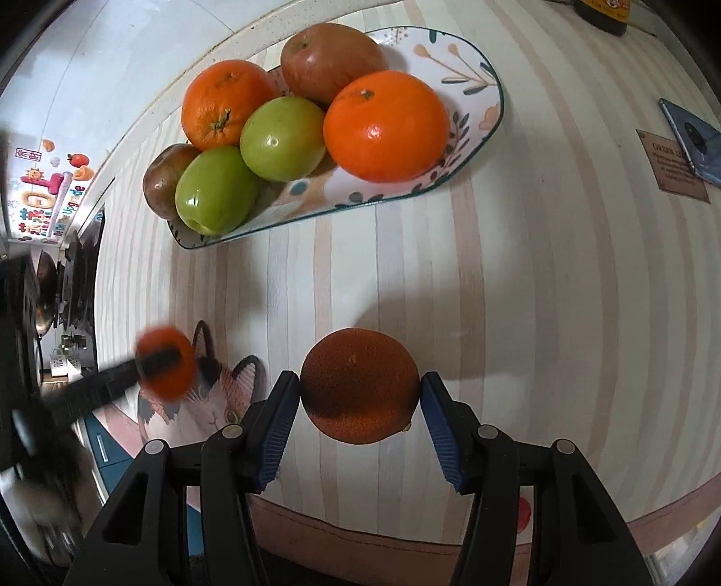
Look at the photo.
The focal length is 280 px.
- the surface at (300, 84) range from camera: 11.7 centimeters
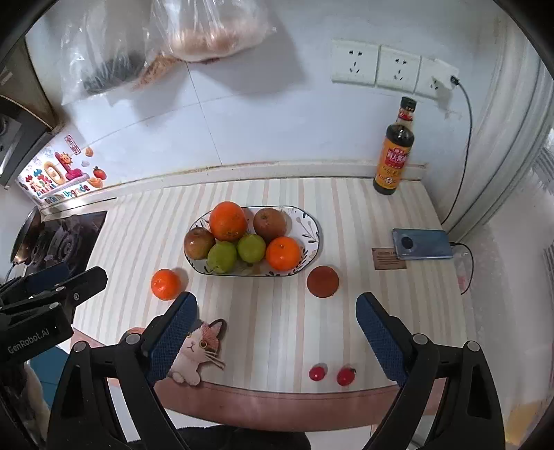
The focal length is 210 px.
- the surface at (210, 395) range from camera: 28.8 centimeters
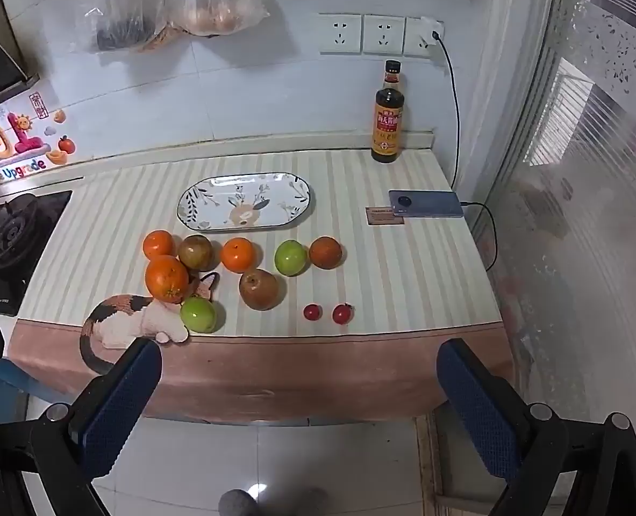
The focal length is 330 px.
- the surface at (342, 0) range from camera: 49.3 centimeters
